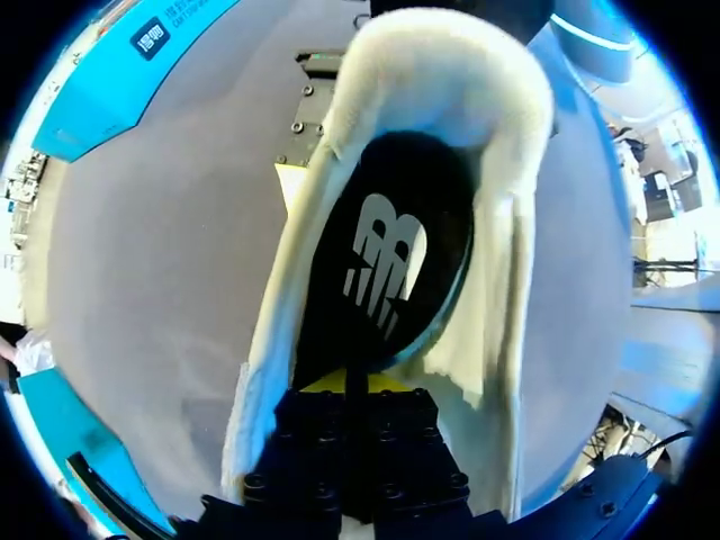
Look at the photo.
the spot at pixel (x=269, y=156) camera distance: 14 cm
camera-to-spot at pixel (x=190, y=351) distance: 14 cm
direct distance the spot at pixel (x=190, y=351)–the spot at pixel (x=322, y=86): 19 cm
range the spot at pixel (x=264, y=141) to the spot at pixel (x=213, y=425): 22 cm
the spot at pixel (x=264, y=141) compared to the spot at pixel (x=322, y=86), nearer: The spot at pixel (x=322, y=86)
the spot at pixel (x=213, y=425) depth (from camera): 14 cm
